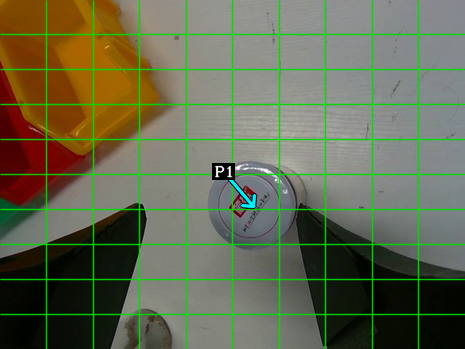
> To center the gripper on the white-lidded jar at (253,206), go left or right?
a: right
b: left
a
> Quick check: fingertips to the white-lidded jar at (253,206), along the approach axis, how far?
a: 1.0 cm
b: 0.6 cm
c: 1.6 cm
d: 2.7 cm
d
